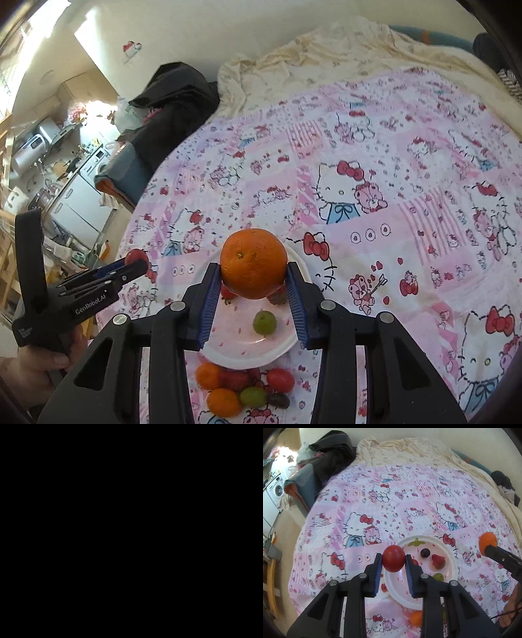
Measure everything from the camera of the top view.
distance the orange at pixel x=254, y=262 and the crumpled cream blanket at pixel x=342, y=55

Straight-line distance, the orange at pixel x=254, y=262 to the crumpled cream blanket at pixel x=342, y=55: 123 cm.

Does the orange at pixel x=254, y=262 surpass 7 cm in width? True or false?

false

I'd like the distance from the camera to the orange at pixel x=254, y=262.

The orange at pixel x=254, y=262 is at a depth of 11 cm.

Is the crumpled cream blanket at pixel x=342, y=55 or the small tomato at pixel x=280, y=380 the nearer one?

The nearer to the camera, of the crumpled cream blanket at pixel x=342, y=55 and the small tomato at pixel x=280, y=380, is the small tomato.

